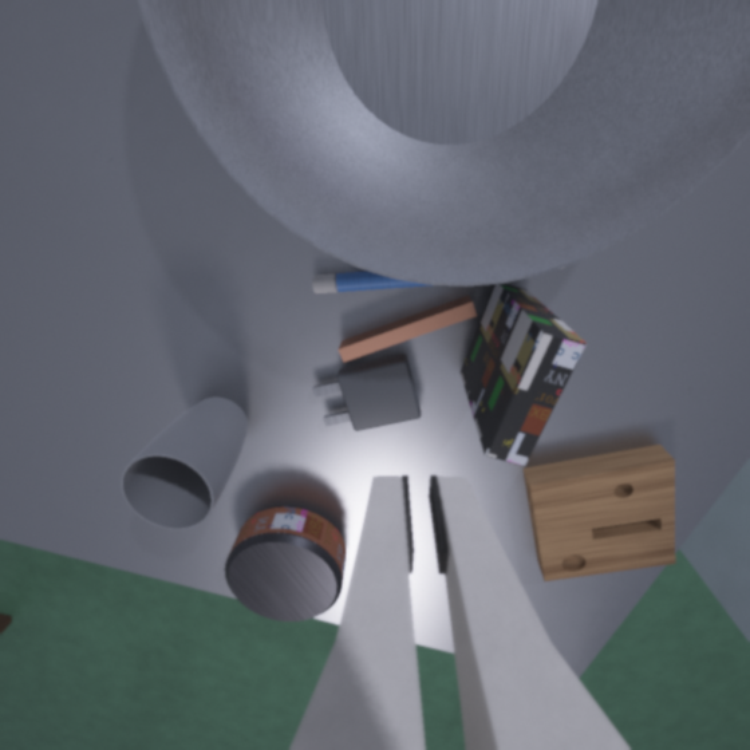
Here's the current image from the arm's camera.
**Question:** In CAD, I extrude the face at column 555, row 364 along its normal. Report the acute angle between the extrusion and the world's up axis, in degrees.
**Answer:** 0 deg.

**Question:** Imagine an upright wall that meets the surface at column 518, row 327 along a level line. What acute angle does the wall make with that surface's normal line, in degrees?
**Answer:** 90 deg.

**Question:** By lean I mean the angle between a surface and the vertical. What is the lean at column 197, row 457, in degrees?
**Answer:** 0 deg.

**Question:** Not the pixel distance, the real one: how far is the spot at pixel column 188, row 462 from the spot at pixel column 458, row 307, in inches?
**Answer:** 6.5 inches.

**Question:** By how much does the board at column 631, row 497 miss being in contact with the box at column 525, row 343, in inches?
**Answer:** 2.9 inches.

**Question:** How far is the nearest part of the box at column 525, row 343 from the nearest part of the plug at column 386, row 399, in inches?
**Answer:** 1.2 inches.

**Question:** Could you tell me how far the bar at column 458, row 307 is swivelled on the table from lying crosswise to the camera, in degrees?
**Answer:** 21 deg.

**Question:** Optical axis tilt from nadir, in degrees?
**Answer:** 24 deg.

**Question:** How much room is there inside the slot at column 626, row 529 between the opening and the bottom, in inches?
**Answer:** 0.4 inches.

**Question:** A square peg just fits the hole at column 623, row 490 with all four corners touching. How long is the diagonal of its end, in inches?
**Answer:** 0.5 inches.

